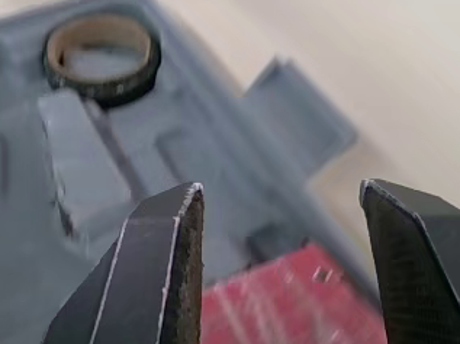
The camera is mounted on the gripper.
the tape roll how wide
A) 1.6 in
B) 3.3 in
A)
